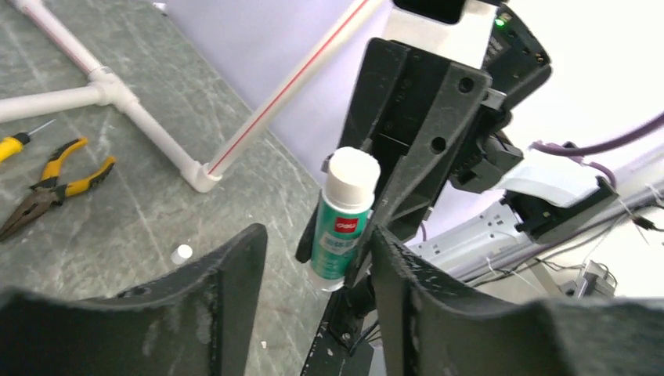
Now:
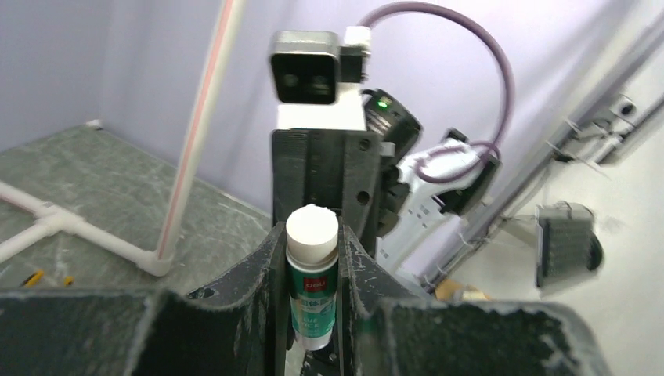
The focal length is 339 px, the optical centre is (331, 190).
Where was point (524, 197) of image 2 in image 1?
[570, 246]
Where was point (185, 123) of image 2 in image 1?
[258, 44]
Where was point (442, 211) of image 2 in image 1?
[519, 228]
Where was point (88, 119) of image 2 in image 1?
[156, 2]
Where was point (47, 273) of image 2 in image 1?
[89, 144]
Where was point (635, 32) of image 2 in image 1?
out of view
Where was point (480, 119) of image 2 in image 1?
hidden
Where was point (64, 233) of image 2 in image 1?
[114, 108]
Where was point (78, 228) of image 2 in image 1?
[131, 108]
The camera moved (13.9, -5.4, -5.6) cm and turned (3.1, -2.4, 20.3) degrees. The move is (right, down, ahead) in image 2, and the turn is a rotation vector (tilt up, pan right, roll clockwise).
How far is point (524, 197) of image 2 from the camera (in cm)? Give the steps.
Match in image 1: (570, 246)
Lens distortion: small
Without the rotation = (570, 246) rotated by (-3.1, 2.4, -20.3) degrees = (601, 174)
Parallax in x = 601 - 524 = 77 px
Pixels from centre = 601 - 331 = 270 px
Depth = (focal length * move right - pixels from centre * move ahead) / parallax = (339 * 13.9 - 270 * (-5.6)) / 77 = (4712.1 - (-1512)) / 77 = 6224.1 / 77 = 80.8 cm
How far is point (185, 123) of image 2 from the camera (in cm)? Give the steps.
Match in image 1: (258, 44)
Lens distortion: small
Without the rotation = (258, 44) rotated by (-3.1, 2.4, -20.3) degrees = (232, 97)
Parallax in x = 232 - 185 = 47 px
Pixels from centre = 232 - 331 = -99 px
Depth = (focal length * move right - pixels from centre * move ahead) / parallax = (339 * 13.9 - (-99) * (-5.6)) / 47 = (4712.1 - 554.4) / 47 = 4157.7 / 47 = 88.5 cm
